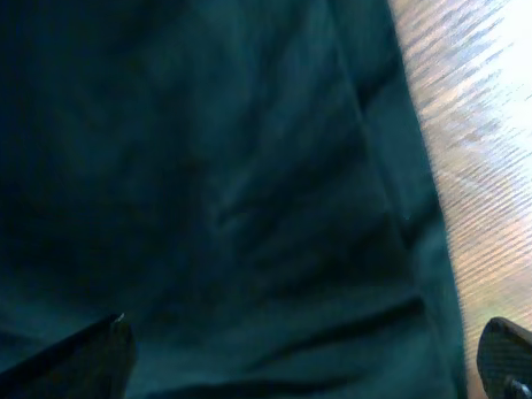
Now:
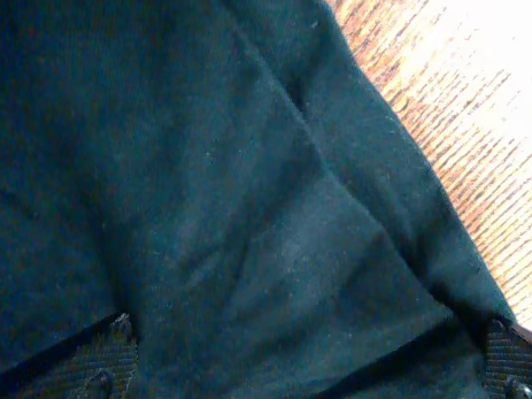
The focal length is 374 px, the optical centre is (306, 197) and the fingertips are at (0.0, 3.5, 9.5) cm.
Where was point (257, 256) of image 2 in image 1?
[292, 214]
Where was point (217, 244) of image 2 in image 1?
[261, 198]
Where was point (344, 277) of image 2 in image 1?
[350, 243]
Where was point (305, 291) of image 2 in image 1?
[319, 250]
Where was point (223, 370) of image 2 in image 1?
[227, 311]
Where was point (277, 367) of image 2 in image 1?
[275, 310]
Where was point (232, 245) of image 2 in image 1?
[273, 202]
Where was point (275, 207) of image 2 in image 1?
[318, 178]
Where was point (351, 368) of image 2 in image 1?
[335, 321]
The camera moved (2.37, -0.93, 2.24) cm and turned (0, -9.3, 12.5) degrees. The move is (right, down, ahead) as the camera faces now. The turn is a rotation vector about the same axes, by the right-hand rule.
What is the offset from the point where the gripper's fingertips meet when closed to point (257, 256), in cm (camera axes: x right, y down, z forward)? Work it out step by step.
Match in image 1: (292, 214)
Lens distortion: small
Without the rotation = (292, 214) rotated by (0, 9.3, -12.5) degrees = (357, 210)
Shift in x = 357 − 257 = 100 px
Pixels from centre = 357 − 306 = 51 px
Depth = (focal length × move right − pixels from centre × move ahead) / shift = (374 × 2.37 − 51 × 2.24) / 100 = (886.38 − 114.24) / 100 = 772.14 / 100 = 7.7 cm
Right of the camera = (x − centre x) × depth / focal length = (257 − 306) × 7.7 / 374 = -1.0 cm
Down from the camera = (y − centre y) × depth / focal length = (256 − 197) × 7.7 / 374 = 1.2 cm
From the fingertips = (right, down, depth) − fingertips = (-1.0, 1.2, 7.7) − (0.0, 3.5, 9.5) = (-1.0, -2.3, -1.8) cm
Would closing now pinch that exact spot? no
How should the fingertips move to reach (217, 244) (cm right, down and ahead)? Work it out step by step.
Match in image 1: (261, 198)
Lens distortion: small
Without the rotation = (261, 198) rotated by (0, 9.3, -12.5) degrees = (323, 201)
Shift in x = 323 − 217 = 106 px
Pixels from centre = 323 − 306 = 17 px
Depth = (focal length × move right − pixels from centre × move ahead) / shift = (374 × 2.37 − 17 × 2.24) / 106 = (886.38 − 38.08) / 106 = 848.3 / 106 = 8.0 cm
Right of the camera = (x − centre x) × depth / focal length = (217 − 306) × 8.0 / 374 = -1.9 cm
Down from the camera = (y − centre y) × depth / focal length = (244 − 197) × 8.0 / 374 = 1.0 cm
From the fingertips = (right, down, depth) − fingertips = (-1.9, 1.0, 8.0) − (0.0, 3.5, 9.5) = (-1.9, -2.5, -1.5) cm
Would closing now pinch that exact spot? no
